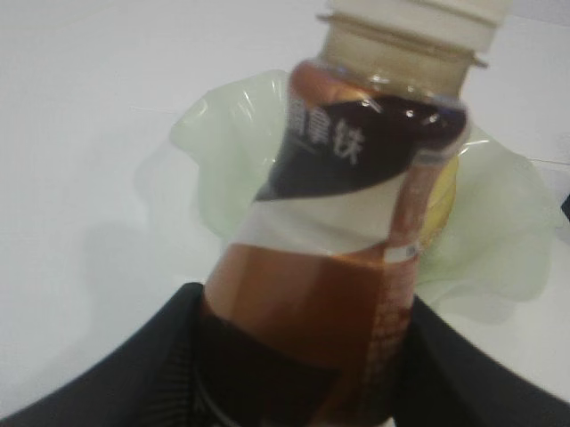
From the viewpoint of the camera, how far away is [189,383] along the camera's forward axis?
0.098 meters

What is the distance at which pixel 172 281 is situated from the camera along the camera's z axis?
0.743 ft

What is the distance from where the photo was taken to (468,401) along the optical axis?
67 mm

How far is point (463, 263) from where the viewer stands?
0.819ft

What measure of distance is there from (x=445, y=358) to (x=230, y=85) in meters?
0.246

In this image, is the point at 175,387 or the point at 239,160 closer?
the point at 175,387

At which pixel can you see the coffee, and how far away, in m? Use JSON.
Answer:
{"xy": [357, 223], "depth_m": 0.091}

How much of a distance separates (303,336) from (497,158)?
0.245 metres

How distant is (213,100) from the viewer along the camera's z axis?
27.8 cm

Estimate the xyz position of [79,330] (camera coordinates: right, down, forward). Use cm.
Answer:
(-9.2, 5.9, 19.6)

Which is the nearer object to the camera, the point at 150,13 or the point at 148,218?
the point at 148,218

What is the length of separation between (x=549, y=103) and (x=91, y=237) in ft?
1.785

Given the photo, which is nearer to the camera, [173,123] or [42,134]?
[42,134]

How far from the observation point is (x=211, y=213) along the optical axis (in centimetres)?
25.7

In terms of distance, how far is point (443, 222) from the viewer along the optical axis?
0.240m

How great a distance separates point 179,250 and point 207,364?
155mm

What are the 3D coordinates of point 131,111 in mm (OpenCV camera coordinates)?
(-123, -70, 351)

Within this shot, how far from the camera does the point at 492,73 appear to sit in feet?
1.956
